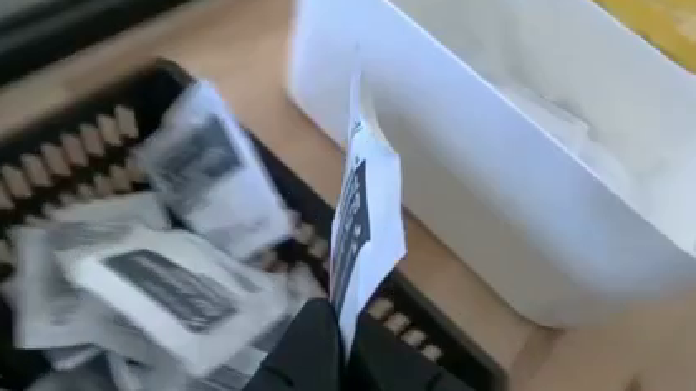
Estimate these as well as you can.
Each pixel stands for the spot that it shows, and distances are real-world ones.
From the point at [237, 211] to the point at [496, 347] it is 12.2cm.
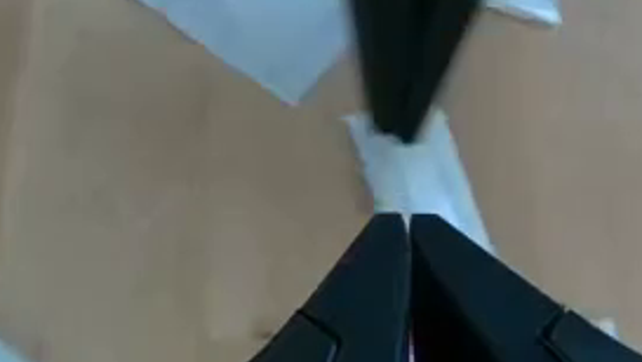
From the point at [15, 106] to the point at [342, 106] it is 7.9cm.
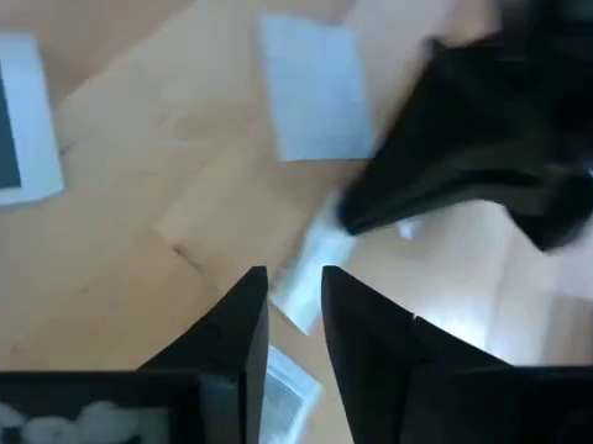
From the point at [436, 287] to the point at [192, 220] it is 14.1cm.
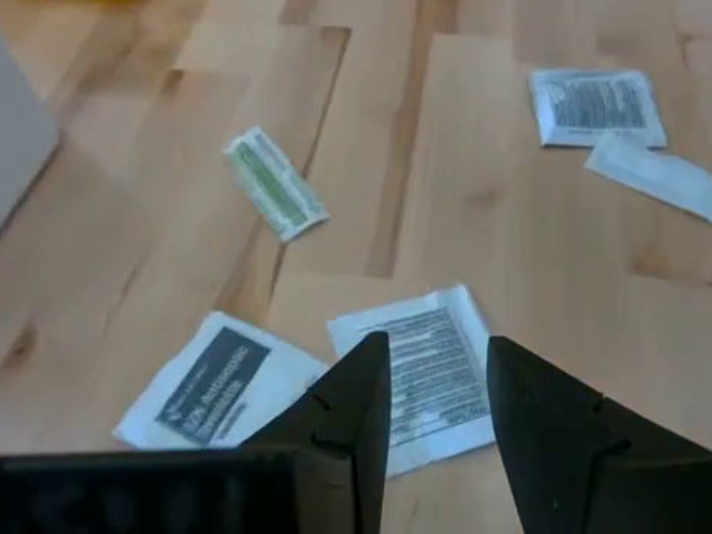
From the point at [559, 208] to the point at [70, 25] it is 28.2cm.
